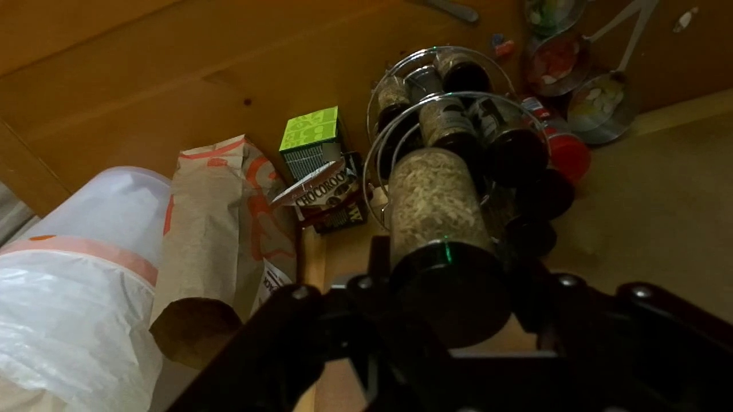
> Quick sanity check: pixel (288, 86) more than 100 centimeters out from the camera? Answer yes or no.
No
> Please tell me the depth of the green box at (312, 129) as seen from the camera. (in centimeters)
50.0 centimeters
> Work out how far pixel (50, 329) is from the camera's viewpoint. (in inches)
14.8 inches
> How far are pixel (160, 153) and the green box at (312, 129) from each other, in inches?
9.6 inches
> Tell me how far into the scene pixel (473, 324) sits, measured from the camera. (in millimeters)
149 millimeters
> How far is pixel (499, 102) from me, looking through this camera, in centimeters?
35.6 centimeters
